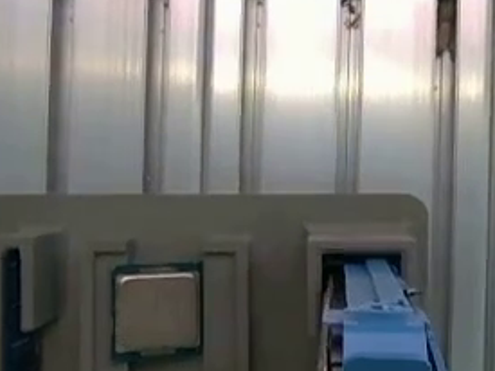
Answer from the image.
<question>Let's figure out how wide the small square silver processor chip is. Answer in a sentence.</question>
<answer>A gripper closing on the small square silver processor chip needs an opening of about 3.3 cm.</answer>
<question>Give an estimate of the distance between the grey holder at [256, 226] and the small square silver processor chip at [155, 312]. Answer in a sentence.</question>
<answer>The direct distance between the grey holder and the small square silver processor chip works out to 5.1 cm.</answer>
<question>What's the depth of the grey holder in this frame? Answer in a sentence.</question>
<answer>From the lens, the grey holder is about 28.5 cm away.</answer>
